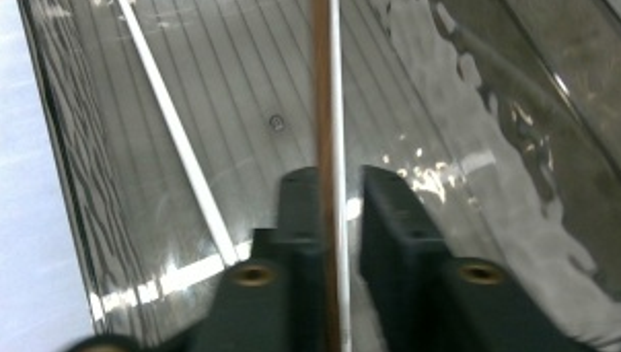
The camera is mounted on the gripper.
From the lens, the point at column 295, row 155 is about 8.1 in away.
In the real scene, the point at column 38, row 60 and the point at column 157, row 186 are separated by 3.0 in, point to point.
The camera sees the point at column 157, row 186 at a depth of 7.5 in.
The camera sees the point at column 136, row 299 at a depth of 6.8 in.
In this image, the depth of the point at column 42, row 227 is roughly 7.1 in.
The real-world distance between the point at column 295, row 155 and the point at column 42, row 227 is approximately 4.3 in.
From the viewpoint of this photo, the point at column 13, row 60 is 8.1 in away.
